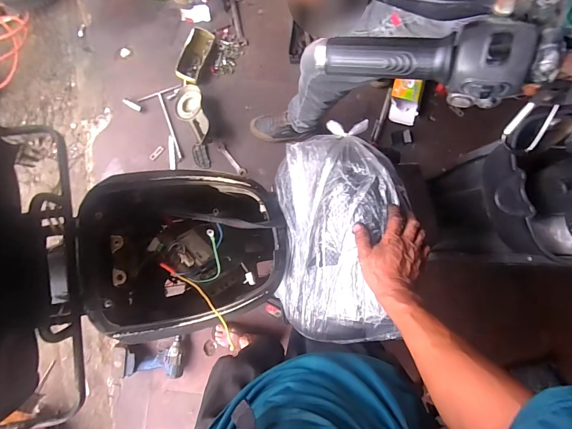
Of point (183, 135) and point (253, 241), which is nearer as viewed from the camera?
point (253, 241)

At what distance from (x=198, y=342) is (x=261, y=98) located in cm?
97.6

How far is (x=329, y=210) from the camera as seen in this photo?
0.562 meters

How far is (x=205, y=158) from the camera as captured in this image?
4.244 feet

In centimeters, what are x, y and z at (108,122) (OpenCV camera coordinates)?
(-72.1, -37.6, 134.8)

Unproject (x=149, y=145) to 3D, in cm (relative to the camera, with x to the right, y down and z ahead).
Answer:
(-54.9, -28.0, 133.1)

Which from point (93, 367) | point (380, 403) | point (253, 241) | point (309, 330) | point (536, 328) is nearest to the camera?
point (380, 403)

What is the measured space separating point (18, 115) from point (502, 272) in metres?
2.135

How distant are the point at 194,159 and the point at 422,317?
1.092 meters

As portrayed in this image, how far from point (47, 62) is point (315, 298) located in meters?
1.649

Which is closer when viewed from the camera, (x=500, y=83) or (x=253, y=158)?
(x=500, y=83)

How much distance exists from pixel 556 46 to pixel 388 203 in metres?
0.319

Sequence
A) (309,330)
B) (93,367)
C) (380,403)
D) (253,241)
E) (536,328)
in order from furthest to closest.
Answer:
(93,367) → (536,328) → (253,241) → (309,330) → (380,403)

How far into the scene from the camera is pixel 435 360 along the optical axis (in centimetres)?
36.5

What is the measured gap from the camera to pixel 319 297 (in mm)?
573

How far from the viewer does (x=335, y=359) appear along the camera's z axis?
0.488 metres

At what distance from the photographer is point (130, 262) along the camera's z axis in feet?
2.045

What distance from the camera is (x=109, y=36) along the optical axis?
1.353 metres

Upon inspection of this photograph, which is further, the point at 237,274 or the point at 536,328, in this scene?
the point at 536,328

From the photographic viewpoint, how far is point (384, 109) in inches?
50.24

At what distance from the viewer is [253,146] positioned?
1.302 metres

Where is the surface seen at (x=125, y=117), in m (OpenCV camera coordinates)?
(-0.646, -0.389, 1.329)

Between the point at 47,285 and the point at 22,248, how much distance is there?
0.088 metres
